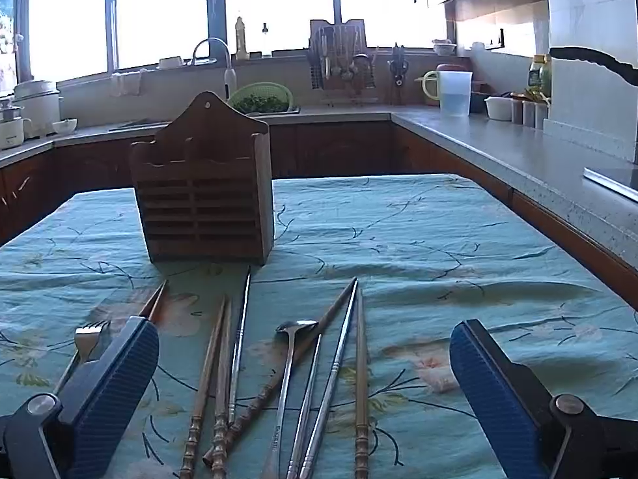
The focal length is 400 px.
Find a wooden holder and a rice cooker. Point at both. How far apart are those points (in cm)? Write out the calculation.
Wooden holder: pixel (204, 173), depth ~ 41.0 cm
Rice cooker: pixel (38, 97), depth ~ 166.3 cm
Difference across the image ~ 134.7 cm
Depth difference = 166.3 - 41.0 = 125.3 cm
Total distance = sqrt(difference across the image**2 + depth difference**2) = sqrt(134.7**2 + 125.3**2) = 184.0 cm
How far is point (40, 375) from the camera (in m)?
0.25
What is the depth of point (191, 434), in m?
0.20
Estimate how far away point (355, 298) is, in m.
0.35
